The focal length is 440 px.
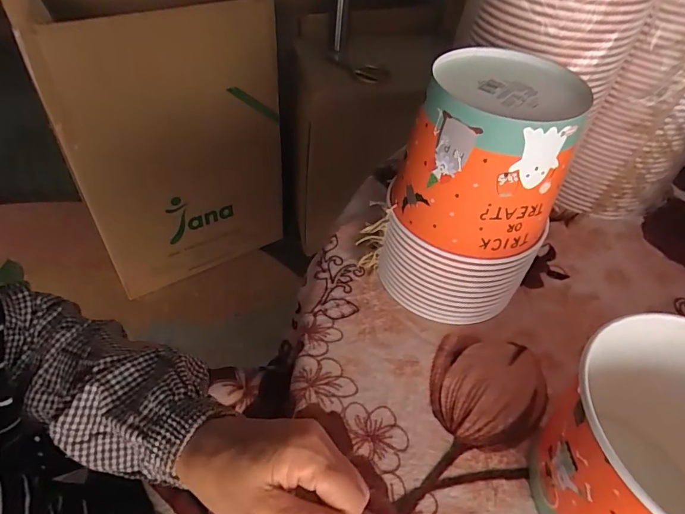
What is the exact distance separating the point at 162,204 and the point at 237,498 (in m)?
1.103

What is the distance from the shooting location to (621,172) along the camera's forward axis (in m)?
0.561

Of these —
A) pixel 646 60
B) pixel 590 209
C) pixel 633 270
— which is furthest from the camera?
pixel 590 209

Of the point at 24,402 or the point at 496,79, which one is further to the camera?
the point at 496,79

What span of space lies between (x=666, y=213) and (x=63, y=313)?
2.645ft

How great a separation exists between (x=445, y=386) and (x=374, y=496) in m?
0.120

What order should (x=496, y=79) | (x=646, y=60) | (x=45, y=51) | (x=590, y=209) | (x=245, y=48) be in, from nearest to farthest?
(x=496, y=79) < (x=646, y=60) < (x=590, y=209) < (x=45, y=51) < (x=245, y=48)

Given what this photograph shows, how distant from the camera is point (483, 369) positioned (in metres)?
0.431

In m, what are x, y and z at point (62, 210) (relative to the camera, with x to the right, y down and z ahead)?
(-0.969, -0.161, 1.519)

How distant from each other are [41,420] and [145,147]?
2.980 feet

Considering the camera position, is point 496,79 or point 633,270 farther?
point 633,270

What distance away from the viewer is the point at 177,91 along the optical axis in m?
1.040

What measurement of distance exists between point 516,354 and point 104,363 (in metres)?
0.372

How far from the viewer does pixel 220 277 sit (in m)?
1.607

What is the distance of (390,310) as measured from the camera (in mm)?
474

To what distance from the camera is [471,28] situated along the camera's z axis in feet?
1.670

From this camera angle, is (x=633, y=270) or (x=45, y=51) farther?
(x=45, y=51)

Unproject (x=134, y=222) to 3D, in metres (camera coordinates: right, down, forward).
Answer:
(-0.575, -0.095, 1.215)

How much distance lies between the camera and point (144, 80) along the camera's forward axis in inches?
39.31

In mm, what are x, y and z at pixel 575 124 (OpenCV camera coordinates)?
(174, -99, 327)

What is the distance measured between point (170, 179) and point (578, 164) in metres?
0.983

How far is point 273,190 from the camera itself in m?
1.342

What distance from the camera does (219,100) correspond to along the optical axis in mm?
1088
